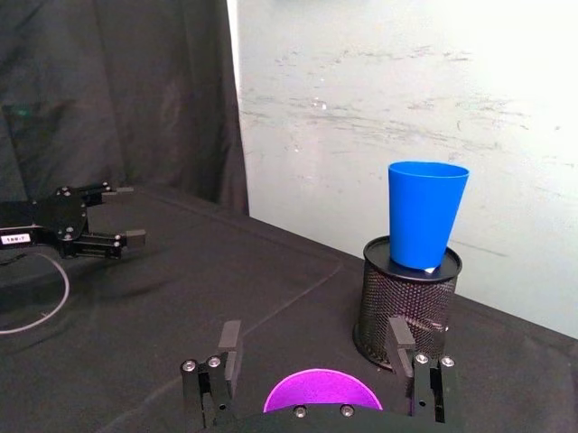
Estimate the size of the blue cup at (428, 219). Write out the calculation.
Actual size: about 9.5 cm
Opposite edges: (428, 162), (428, 269)
Apparent size = 269 - 162 = 107 px
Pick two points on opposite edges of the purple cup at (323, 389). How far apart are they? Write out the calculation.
Actual size: about 5.5 cm
Opposite edges: (271, 390), (369, 389)
Apparent size = sqrt((369 - 271)^2 + (390 - 389)^2) = 98 px
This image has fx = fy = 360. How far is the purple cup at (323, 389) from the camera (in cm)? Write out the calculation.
Distance = focal length * actual size / apparent size = 360 * 5.5 / 98 = 20.2 cm
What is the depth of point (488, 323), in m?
0.384
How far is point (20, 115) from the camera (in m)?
0.694
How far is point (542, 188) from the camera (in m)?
0.570
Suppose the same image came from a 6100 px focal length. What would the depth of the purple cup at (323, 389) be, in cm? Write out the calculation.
Distance = focal length * actual size / apparent size = 6100 * 5.5 / 98 = 342.3 cm
